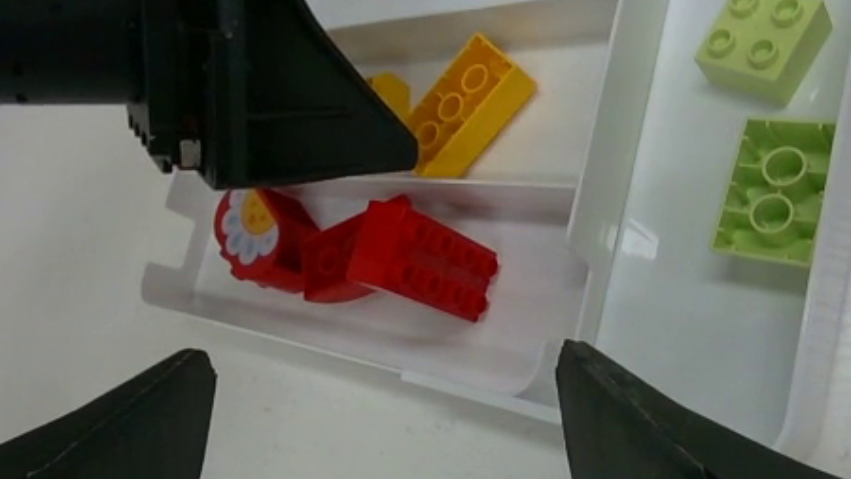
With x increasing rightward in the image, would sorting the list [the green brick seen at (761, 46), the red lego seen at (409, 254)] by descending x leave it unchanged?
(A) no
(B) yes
B
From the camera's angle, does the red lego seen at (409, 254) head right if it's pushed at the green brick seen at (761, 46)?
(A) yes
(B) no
A
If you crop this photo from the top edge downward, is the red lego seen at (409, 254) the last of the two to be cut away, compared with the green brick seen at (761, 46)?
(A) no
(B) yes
B
